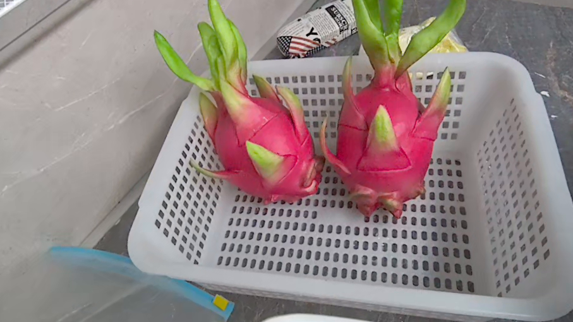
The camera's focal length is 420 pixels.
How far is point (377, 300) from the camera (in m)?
0.299
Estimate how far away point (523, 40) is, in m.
0.590
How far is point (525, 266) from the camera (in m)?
0.333
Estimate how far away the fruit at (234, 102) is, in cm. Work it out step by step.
Physical span ≈ 19.2 cm
Edge pixels: (206, 23), (270, 202)
Span in pixels = √((270 − 206)² + (202 − 23)²) = 190 px
Depth = focal length × physical span ÷ span in pixels = 420 × 19.2 ÷ 190 = 42.4 cm
